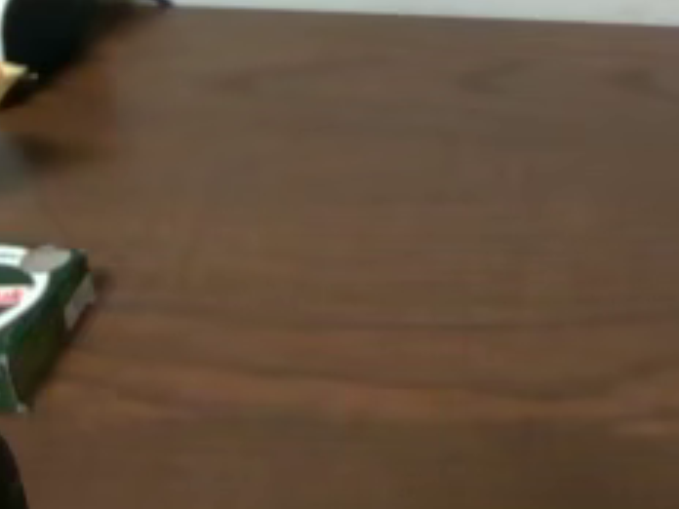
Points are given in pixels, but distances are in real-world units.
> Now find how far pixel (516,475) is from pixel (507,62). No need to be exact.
About 30 centimetres.
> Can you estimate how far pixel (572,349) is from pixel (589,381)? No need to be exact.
About 2 centimetres.
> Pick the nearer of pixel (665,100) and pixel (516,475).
Pixel (516,475).
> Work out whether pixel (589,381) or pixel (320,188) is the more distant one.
Pixel (320,188).
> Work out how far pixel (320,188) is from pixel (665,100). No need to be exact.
About 20 centimetres.
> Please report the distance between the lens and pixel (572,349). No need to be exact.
About 35 centimetres.
